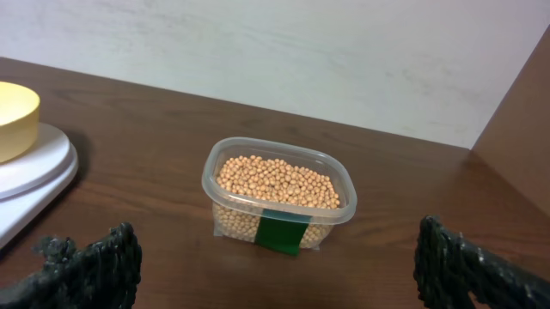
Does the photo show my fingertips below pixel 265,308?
no

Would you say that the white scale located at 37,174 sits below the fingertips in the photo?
no

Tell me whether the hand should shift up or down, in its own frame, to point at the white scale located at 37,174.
down

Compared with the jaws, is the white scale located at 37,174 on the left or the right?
left

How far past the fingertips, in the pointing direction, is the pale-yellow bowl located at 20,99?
22.6 centimeters

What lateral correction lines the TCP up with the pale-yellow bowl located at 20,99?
left 27.8 centimeters

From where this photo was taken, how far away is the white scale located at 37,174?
27.2 centimeters

